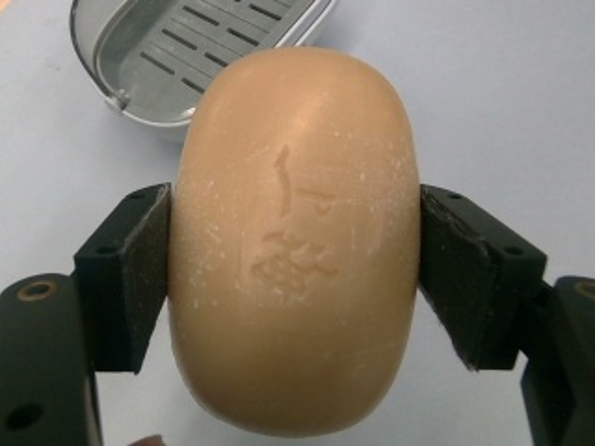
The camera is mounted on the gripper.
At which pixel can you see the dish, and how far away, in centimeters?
(151, 56), 19.0 cm
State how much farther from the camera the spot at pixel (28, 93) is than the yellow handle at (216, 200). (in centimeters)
Not in frame.
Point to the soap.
(294, 242)
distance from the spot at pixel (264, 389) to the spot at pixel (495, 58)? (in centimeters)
22.5
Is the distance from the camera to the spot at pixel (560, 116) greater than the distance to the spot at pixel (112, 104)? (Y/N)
Y.
